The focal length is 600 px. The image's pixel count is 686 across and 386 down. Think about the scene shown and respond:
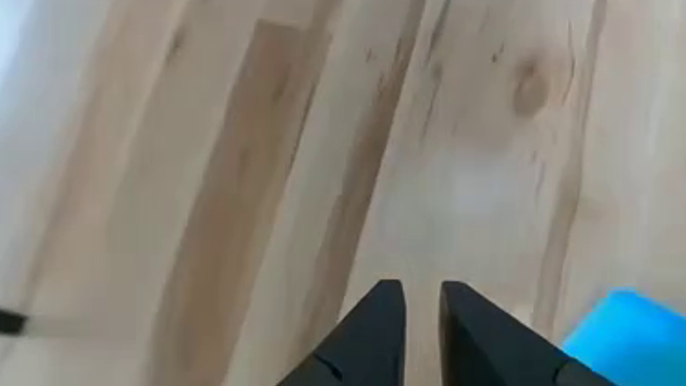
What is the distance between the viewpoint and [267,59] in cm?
33.6

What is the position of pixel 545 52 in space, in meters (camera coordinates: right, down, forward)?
(0.110, -0.077, 0.320)

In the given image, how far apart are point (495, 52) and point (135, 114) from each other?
20.1 centimetres

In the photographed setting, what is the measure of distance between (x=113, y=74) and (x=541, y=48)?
0.783 ft

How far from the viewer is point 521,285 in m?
0.286

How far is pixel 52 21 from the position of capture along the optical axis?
1.173 feet

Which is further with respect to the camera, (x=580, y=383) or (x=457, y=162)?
(x=457, y=162)

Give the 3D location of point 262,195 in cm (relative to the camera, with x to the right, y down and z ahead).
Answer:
(-4.2, 0.2, 31.3)

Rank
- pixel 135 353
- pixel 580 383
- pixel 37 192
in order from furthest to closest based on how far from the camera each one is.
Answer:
1. pixel 37 192
2. pixel 135 353
3. pixel 580 383

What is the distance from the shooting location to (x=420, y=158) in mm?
310

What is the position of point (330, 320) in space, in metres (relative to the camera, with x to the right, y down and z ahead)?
(-0.006, 0.063, 0.291)

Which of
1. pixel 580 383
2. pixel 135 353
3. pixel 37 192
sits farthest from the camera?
pixel 37 192

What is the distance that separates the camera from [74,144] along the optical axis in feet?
1.092

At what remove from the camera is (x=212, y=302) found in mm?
300

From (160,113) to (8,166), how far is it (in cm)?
8.8

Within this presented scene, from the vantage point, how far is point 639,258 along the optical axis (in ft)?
0.929

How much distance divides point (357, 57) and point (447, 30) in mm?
52

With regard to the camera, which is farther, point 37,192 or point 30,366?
point 37,192

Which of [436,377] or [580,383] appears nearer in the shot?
[580,383]

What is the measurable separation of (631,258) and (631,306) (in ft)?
0.083

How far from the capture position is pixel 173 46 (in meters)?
0.345

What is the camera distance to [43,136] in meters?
0.336

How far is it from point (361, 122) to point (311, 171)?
1.48 inches
